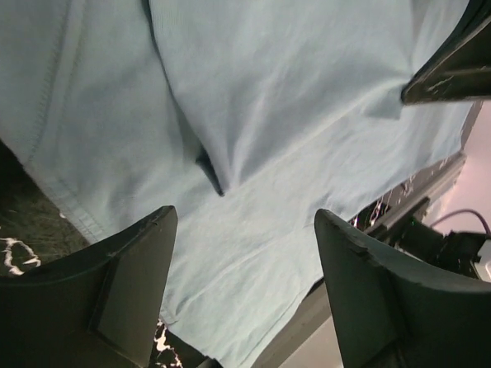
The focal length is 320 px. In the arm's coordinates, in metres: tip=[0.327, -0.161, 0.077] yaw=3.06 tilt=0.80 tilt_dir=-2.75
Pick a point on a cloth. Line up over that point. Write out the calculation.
Cloth: at (120, 74)
Spot straight below the gripper: (172, 164)
Gap right in the image ≈ -0.022 m
Gap up in the image ≈ 0.056 m
Image right, in the arm's axes = (cos(yaw), sin(yaw)) = (cos(3.06), sin(3.06)) = (-0.997, 0.082)
Image up, in the arm's axes = (-sin(yaw), cos(yaw)) = (-0.082, -0.997)
Move = gap right × image right + gap up × image up = -0.022 × (-0.997, 0.082) + 0.056 × (-0.082, -0.997) = (0.017, -0.058) m
Goal = tip + move = (0.327, -0.161) + (0.017, -0.058) = (0.344, -0.219) m
Length of the move = √(0.017² + (-0.058)²) = 0.060 m
Already lined up (within 0.02 m)? 0.060 ≥ 0.02, so no
